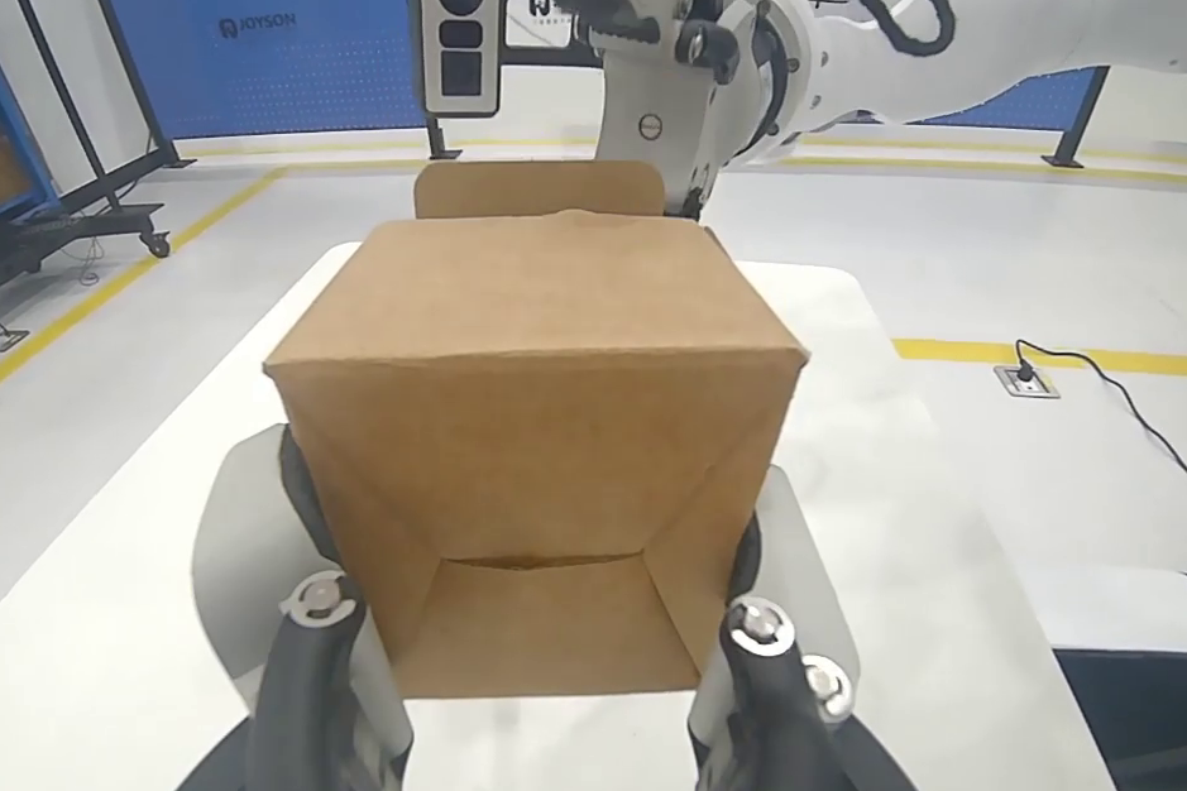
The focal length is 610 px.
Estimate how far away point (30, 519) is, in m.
1.272
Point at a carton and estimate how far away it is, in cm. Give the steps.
Location: (531, 427)
Opposite edges: (307, 463), (774, 445)
Apparent size = √((774 - 307)² + (463 - 445)²) = 467 px
True size ≈ 7.4 cm
Distance from the camera = focal length × true size / apparent size = 610 × 7.4 / 467 = 9.7 cm
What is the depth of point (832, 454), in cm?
43.0
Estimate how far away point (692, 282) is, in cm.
10.3
